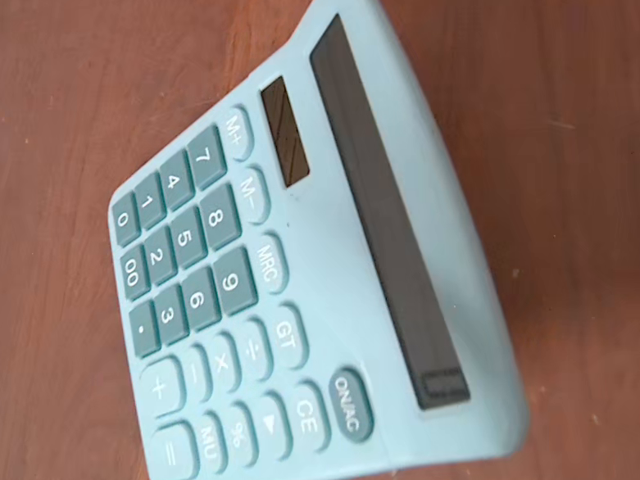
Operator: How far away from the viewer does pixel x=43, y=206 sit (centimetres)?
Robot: ~27.4 centimetres
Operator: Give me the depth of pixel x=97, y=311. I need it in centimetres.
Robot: ~24.5 centimetres
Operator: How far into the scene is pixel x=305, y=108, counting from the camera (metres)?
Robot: ~0.157 metres
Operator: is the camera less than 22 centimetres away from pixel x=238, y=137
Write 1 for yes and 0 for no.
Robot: 1
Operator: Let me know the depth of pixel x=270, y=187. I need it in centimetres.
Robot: ~16.4 centimetres
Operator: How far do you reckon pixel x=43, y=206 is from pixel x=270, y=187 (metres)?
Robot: ~0.171 metres
